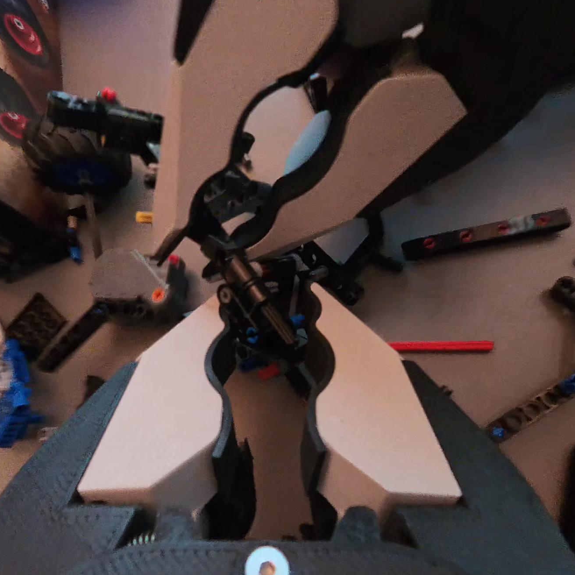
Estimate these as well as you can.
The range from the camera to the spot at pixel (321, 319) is 11.1 cm.
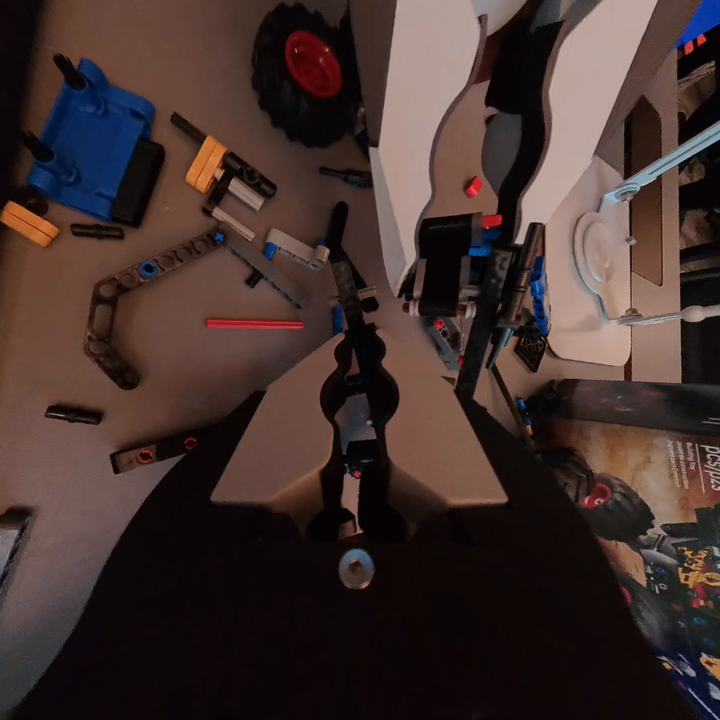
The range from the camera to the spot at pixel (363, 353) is 13.9 cm.
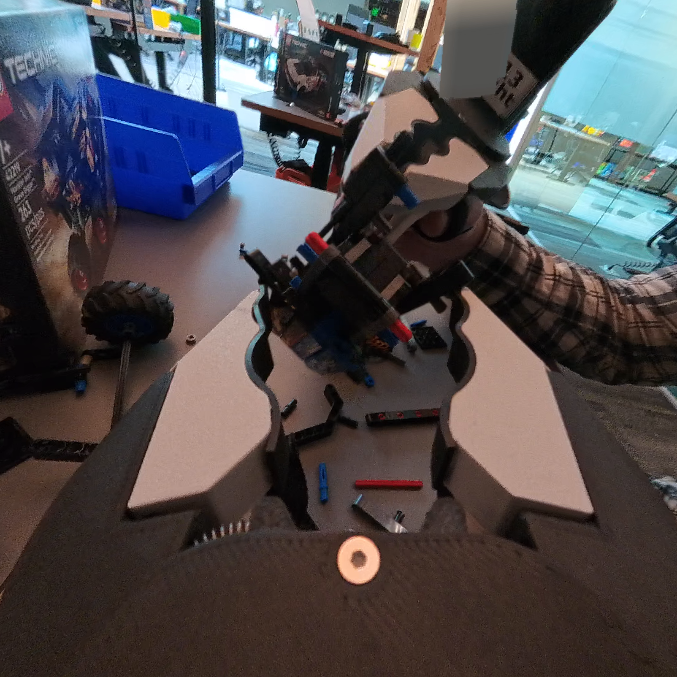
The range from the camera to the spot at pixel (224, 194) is 53.0 cm.
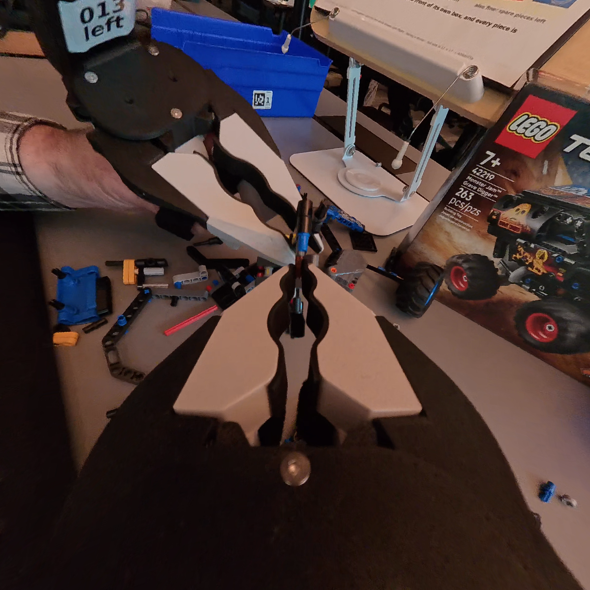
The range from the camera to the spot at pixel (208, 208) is 14.5 cm.
